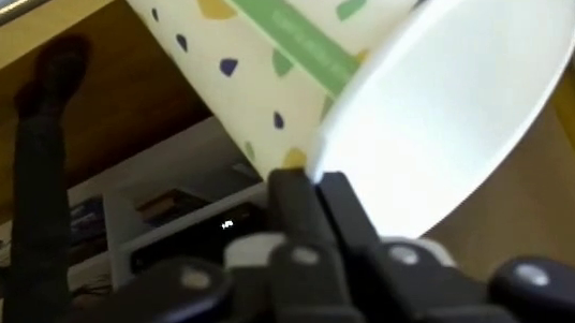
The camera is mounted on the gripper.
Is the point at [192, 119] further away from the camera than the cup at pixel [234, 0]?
Yes.
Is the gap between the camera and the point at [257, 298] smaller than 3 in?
No.
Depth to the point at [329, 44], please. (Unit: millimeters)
It's roughly 158 mm from the lens.
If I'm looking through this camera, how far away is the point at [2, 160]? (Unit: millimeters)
1849 mm or so.
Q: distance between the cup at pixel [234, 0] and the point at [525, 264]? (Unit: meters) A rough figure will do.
I'd say 0.09 m.
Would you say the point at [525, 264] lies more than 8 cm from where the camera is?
Yes.
